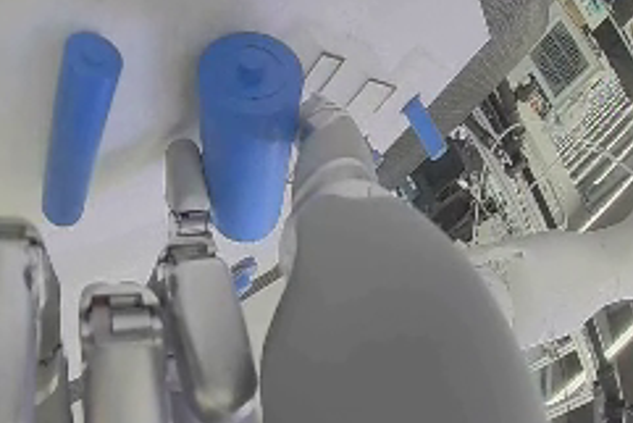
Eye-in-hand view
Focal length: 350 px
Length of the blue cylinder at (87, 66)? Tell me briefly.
A ruler laid along the blue cylinder at (87, 66) would read about 5 cm.
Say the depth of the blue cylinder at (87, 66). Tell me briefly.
The blue cylinder at (87, 66) lies at roughly 7 cm from the camera.
